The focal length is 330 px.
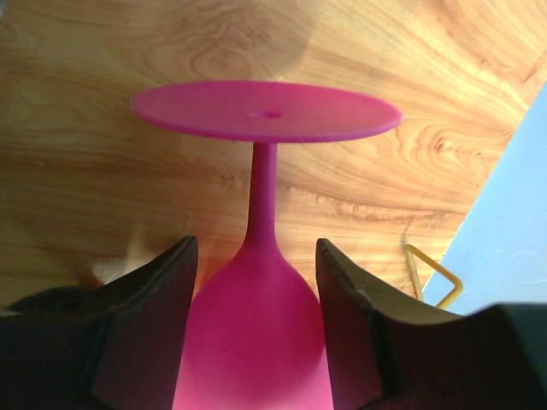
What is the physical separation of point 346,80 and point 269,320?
11.2 centimetres

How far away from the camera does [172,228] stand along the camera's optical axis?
146 mm

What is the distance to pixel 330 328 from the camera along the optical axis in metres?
0.114

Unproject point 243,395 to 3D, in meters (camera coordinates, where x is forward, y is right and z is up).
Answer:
(0.108, -0.009, -0.063)

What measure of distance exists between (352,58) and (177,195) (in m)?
0.100

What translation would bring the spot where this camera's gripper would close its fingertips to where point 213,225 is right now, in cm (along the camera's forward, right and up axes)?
(0.7, -2.1, 0.9)

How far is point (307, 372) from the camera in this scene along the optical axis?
4.47 inches

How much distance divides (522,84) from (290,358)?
0.803ft

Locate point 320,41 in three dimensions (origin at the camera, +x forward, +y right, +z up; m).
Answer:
(0.141, 0.021, 0.069)

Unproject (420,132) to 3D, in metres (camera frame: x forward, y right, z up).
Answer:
(0.198, 0.089, 0.042)

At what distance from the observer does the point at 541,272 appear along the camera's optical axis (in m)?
0.295

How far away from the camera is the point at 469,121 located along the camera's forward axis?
0.713ft

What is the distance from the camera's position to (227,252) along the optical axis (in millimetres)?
167

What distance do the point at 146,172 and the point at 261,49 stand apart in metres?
0.066

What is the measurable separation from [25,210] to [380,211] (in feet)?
0.608

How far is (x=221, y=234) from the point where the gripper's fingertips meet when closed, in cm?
2.1

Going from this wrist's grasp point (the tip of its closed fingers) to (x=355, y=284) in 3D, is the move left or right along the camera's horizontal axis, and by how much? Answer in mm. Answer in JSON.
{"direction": "right", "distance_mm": 29}

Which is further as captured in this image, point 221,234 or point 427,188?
point 427,188

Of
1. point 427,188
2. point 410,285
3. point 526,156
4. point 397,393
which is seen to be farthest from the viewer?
point 526,156

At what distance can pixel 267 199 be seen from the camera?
12.8cm

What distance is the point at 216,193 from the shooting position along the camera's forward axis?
149 millimetres

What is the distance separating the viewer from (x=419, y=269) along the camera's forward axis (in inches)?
10.86

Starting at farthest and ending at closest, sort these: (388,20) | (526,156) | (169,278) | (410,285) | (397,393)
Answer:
(526,156) → (410,285) → (388,20) → (169,278) → (397,393)

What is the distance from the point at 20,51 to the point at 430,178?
0.224m

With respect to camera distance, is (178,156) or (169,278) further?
(178,156)

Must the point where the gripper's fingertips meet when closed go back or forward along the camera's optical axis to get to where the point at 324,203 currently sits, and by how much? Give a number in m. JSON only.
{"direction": "forward", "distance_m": 0.036}
